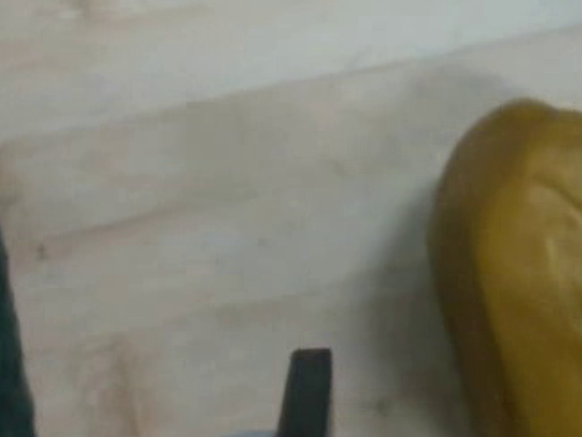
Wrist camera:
Could you work out the distance between point 205,196 and the wooden cutting board at 226,63? Reply in plain English.
Answer:
Straight-line distance, point 205,196 to the wooden cutting board at 226,63: 3.4 cm.
From this vantage point, how far off is point 267,265? Answer in a sentence.
Answer:
Point 267,265 sits 26.2 cm from the camera.
Distance of point 368,251 from the lens? Answer in a sentence.
Answer:
Seen from the camera, point 368,251 lies at a depth of 26.4 cm.
What's the camera depth reading for the wooden cutting board at 226,63? Answer in a sentence.
Answer:
From the look of it, the wooden cutting board at 226,63 is 27.3 cm from the camera.
How far into the scene is point 353,389, counting from the camera? Answer in a sentence.
Answer:
In this image, the depth of point 353,389 is roughly 25.7 cm.
Report the depth value at point 205,196. Answer in a sentence.
Answer:
Relative to the camera, point 205,196 sits at a depth of 26.6 cm.
